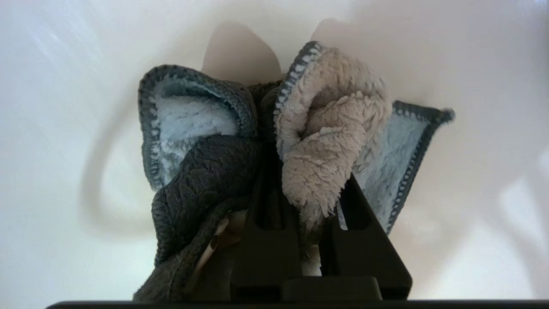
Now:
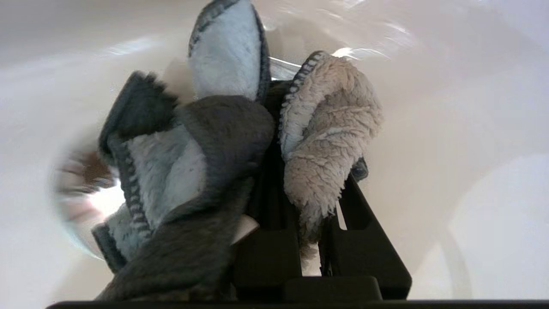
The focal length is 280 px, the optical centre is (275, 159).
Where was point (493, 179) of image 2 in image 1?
out of view
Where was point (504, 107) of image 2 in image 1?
out of view
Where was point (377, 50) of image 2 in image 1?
out of view
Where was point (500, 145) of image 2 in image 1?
out of view
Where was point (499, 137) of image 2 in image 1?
out of view
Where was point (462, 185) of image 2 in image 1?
out of view
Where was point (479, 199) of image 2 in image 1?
out of view
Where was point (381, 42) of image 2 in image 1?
out of view
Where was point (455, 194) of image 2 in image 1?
out of view
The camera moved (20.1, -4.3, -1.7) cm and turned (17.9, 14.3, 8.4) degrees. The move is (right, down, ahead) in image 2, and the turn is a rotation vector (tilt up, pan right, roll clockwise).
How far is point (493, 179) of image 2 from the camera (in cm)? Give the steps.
Same point in image 1: out of view, so can't triangulate
Depth ≈ 13.0 cm
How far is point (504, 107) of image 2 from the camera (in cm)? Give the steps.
Same point in image 1: out of view, so can't triangulate
Depth ≈ 12.5 cm
